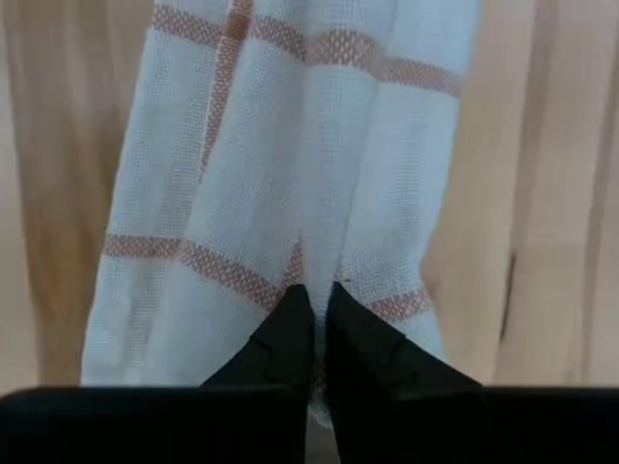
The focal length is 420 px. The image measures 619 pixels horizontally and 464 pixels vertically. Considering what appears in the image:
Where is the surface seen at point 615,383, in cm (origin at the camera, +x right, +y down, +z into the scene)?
(15.7, 7.8, 22.4)

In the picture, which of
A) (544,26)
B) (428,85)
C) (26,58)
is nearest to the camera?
(26,58)

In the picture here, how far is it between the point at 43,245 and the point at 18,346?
0.104ft

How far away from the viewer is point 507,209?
17.8 centimetres

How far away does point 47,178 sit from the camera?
11.4 centimetres

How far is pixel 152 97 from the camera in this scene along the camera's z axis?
12.0cm

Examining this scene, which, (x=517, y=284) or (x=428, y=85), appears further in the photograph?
(x=517, y=284)

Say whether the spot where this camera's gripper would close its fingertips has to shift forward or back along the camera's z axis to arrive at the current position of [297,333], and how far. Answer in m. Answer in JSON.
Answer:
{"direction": "back", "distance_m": 0.034}

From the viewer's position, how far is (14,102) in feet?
0.355

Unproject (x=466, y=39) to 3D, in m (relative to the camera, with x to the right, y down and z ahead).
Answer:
(0.055, -0.068, 0.150)

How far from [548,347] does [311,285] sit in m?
0.153

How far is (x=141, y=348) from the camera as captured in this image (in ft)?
0.415

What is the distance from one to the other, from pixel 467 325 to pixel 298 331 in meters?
0.126

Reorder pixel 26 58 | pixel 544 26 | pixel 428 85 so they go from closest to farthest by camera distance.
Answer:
1. pixel 26 58
2. pixel 428 85
3. pixel 544 26

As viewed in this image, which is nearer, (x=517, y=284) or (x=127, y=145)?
(x=127, y=145)

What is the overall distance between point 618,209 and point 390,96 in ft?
0.457

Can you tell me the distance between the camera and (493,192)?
0.174m

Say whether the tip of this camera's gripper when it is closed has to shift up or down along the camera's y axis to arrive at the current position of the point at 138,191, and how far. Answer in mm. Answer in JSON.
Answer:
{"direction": "up", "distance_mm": 32}

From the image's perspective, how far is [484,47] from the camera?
161 millimetres

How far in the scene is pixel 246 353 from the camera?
6.7 centimetres

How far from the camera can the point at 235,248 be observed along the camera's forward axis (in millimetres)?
120

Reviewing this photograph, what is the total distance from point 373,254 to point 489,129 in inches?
3.07

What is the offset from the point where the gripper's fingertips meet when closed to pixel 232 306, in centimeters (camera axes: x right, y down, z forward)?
(-2.5, 0.1, 1.0)

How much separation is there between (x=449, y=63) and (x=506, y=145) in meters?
0.046

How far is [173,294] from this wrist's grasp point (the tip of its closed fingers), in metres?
0.046

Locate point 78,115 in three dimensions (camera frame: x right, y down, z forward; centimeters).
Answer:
(-6.6, -3.3, 11.4)
